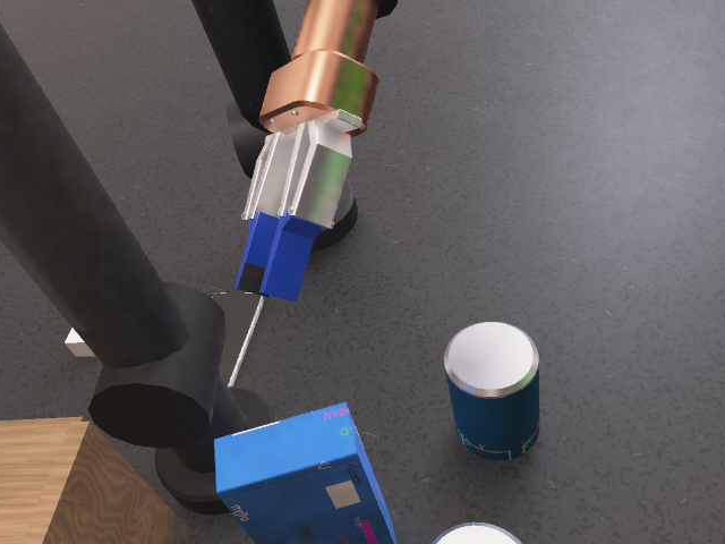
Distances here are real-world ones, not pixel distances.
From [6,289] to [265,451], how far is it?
0.64 m

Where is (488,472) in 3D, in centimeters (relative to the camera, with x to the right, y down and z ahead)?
(11.0, 17.5, 57.8)

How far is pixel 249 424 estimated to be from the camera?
0.62 metres

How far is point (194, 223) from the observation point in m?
0.91

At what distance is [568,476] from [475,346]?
14.1 centimetres

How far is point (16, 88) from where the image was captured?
1.117ft

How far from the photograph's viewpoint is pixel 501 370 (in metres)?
0.52

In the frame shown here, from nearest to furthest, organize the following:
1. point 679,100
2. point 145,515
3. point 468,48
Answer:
point 145,515 → point 679,100 → point 468,48

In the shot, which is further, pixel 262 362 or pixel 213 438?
pixel 262 362

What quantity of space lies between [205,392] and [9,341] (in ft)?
1.51

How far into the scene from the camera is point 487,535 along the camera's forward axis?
43.2 centimetres

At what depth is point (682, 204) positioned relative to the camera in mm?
752

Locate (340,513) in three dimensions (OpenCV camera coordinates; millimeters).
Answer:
(-16, 171, 465)

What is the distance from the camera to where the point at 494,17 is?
113.9 centimetres

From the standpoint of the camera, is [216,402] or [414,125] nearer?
[216,402]

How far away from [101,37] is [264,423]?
118.0 centimetres

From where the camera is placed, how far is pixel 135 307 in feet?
1.46
